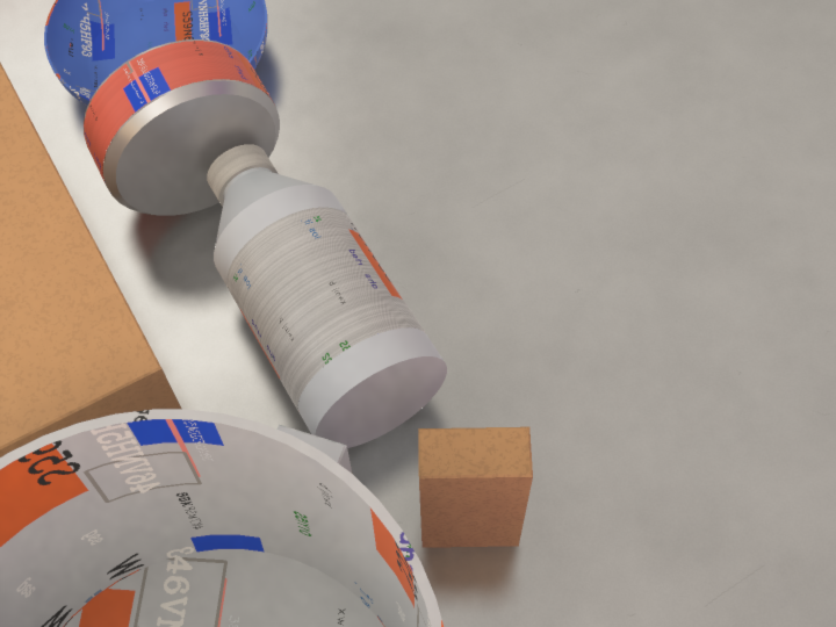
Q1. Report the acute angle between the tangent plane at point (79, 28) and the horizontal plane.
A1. approximately 44°

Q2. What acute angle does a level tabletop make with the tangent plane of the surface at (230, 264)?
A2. approximately 61°

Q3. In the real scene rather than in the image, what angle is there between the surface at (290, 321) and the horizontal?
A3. approximately 37°

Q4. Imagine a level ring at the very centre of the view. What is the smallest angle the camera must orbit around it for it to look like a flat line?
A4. approximately 61°

